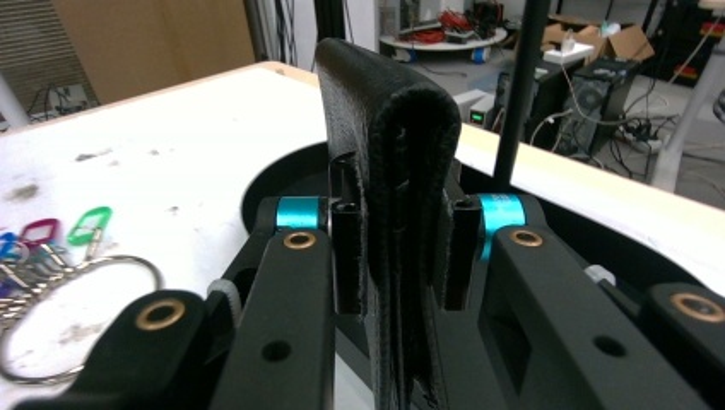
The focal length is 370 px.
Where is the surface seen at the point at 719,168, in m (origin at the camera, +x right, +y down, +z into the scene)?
(1.357, -0.137, 1.406)

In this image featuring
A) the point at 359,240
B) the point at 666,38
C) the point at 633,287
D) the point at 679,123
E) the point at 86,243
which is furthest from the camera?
the point at 666,38

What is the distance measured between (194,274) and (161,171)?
159mm

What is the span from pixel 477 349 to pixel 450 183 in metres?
0.132

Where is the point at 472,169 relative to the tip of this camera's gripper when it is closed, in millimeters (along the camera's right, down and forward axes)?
(71, -32, 158)

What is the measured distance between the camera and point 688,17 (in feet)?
6.348

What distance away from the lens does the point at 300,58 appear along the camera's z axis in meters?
1.436

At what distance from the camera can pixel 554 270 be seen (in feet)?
0.215

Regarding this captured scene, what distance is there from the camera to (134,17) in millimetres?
1517

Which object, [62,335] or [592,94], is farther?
[592,94]

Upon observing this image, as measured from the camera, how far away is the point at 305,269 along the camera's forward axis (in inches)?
2.64

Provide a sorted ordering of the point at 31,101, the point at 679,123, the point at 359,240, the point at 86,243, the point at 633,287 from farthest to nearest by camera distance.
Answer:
the point at 31,101
the point at 679,123
the point at 86,243
the point at 633,287
the point at 359,240

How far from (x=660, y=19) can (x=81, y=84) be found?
299.9 cm

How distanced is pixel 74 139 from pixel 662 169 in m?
1.650

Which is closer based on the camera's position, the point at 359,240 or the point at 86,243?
the point at 359,240

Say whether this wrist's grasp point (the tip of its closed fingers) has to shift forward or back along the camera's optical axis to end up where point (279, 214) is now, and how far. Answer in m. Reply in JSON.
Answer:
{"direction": "back", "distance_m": 0.022}

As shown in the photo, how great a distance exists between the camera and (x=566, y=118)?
1.475m

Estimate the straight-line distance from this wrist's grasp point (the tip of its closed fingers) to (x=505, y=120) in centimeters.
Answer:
13.6

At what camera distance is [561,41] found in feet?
4.925

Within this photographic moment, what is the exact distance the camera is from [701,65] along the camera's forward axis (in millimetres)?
1950

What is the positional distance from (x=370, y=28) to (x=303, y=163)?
88.67 inches

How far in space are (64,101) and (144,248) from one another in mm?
1932

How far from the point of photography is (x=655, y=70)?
211.3 centimetres

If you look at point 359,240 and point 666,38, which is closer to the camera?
point 359,240

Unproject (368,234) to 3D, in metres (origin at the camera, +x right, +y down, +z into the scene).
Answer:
(0.001, 0.007, 0.088)

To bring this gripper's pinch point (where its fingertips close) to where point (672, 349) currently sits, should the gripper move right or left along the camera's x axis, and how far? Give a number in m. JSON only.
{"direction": "right", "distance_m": 0.038}

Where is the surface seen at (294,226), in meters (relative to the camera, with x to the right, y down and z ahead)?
(-0.016, 0.005, 0.088)
